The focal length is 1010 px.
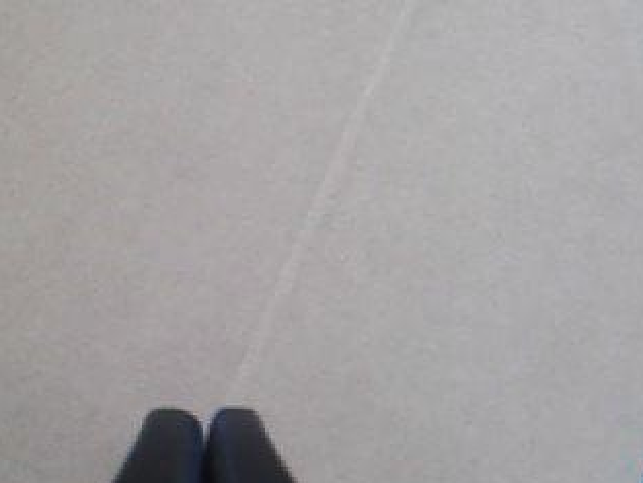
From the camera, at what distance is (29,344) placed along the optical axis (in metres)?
0.261

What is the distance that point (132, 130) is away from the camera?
10.89 inches

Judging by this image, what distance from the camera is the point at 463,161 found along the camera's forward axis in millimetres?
283

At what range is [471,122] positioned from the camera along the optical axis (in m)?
0.286

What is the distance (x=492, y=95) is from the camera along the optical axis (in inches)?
11.34

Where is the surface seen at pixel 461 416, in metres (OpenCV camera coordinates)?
(0.035, 0.044, 0.267)

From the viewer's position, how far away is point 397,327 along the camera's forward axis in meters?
0.271

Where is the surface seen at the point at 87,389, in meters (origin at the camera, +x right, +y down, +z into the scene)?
(-0.061, 0.039, 0.260)

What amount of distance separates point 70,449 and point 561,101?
0.531 ft

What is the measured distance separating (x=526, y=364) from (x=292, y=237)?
0.224 feet

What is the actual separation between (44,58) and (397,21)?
0.330ft

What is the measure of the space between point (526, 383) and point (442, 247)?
0.133 feet

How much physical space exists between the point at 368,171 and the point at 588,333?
0.070m

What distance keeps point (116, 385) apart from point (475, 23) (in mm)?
142

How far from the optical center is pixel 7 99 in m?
0.276

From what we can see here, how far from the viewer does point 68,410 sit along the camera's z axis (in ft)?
0.846

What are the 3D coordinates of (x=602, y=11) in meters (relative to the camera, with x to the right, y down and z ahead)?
(0.078, -0.065, 0.297)

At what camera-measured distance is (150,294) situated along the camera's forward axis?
267 mm
